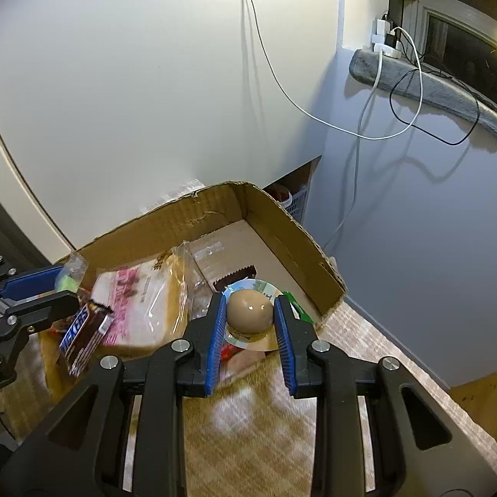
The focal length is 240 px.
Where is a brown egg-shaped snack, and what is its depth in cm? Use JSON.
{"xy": [250, 307], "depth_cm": 11.7}
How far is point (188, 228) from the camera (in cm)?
25.8
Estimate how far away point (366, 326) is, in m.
0.208
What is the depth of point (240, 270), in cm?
22.2
